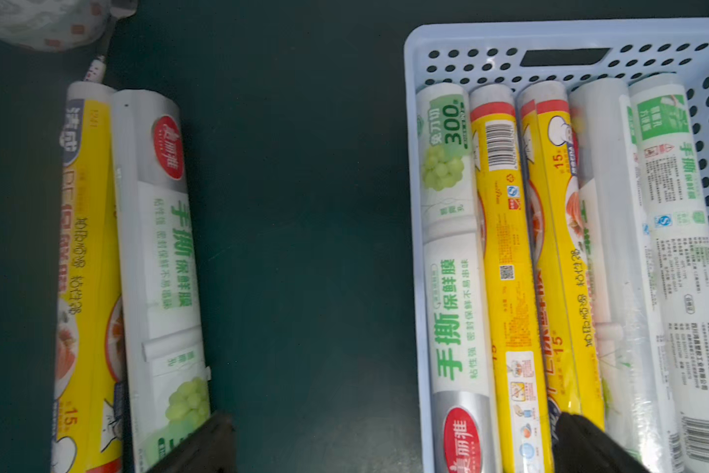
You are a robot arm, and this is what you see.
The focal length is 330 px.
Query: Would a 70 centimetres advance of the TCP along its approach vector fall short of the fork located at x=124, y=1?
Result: no
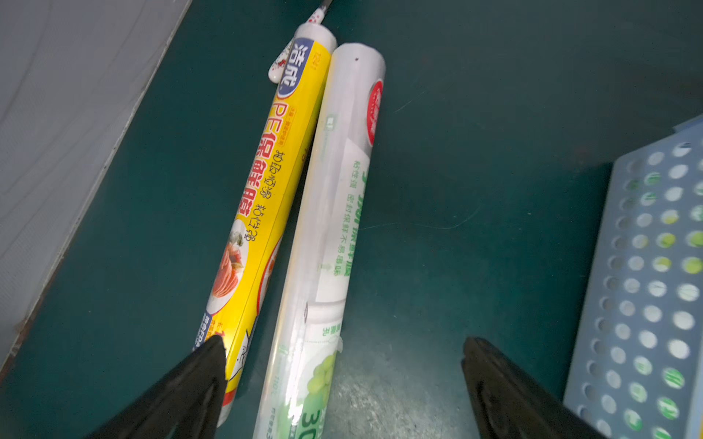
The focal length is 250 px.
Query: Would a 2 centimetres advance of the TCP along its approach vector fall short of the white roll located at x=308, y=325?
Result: yes
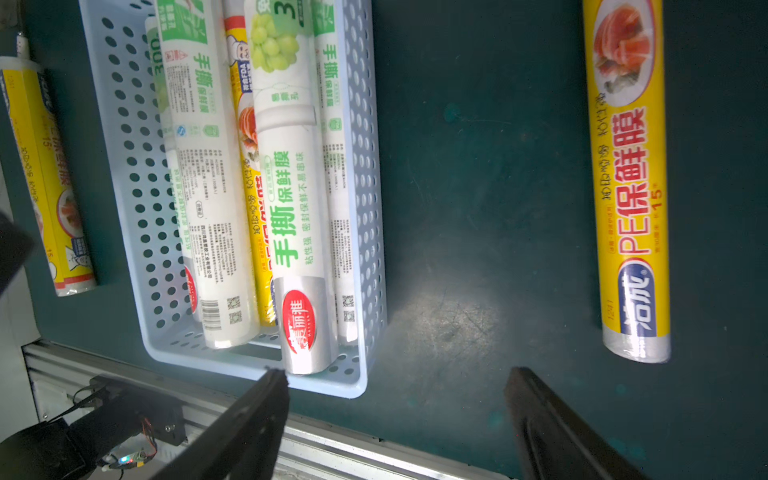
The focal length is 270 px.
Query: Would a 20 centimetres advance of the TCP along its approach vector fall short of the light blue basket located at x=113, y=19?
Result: yes
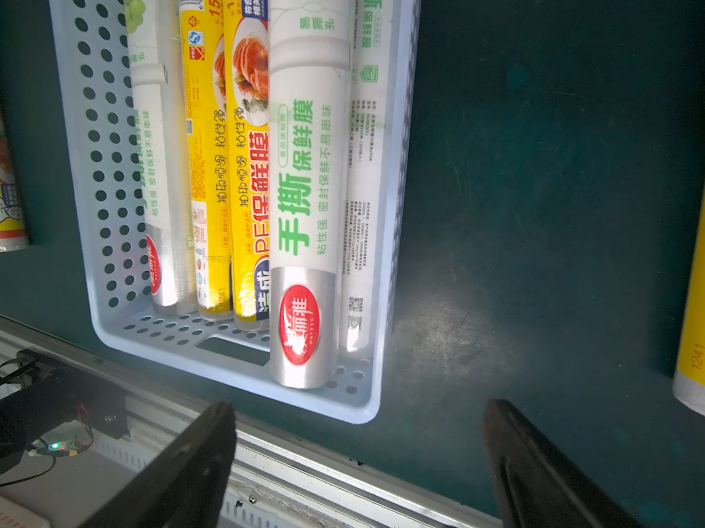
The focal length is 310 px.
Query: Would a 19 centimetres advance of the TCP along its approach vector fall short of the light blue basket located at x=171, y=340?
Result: no
